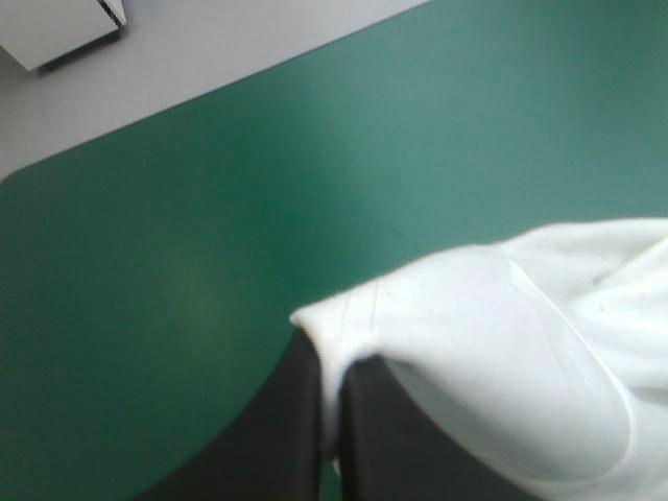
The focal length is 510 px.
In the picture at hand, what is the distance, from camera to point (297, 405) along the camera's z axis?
81 millimetres

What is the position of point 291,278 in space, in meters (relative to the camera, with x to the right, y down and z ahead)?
(-0.033, 0.046, 0.447)

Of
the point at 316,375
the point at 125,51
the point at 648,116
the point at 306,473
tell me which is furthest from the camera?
the point at 125,51

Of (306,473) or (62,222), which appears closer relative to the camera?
(306,473)

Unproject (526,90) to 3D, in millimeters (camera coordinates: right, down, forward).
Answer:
(176, -121, 466)

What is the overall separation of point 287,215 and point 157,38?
60.74 inches

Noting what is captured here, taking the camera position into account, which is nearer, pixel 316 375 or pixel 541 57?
pixel 316 375

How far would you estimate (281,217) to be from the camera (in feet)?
1.562

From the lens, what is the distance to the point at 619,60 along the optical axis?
45.2 cm

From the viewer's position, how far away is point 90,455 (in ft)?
1.388

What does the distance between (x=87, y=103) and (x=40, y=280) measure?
1.392 metres

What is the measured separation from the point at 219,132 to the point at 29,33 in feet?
4.964

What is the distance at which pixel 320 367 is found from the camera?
96 millimetres

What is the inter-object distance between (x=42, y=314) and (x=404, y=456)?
523 millimetres

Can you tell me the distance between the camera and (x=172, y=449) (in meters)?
0.408

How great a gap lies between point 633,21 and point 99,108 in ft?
5.320

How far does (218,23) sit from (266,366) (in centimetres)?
154.9

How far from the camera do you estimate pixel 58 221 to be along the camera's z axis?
54.8 centimetres

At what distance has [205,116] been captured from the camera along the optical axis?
55.8cm

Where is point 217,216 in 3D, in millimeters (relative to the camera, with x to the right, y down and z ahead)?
(-108, -8, 496)

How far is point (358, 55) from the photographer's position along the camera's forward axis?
53.6 cm

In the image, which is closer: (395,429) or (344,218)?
(395,429)

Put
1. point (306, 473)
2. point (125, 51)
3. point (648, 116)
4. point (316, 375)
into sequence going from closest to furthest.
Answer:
point (306, 473) < point (316, 375) < point (648, 116) < point (125, 51)
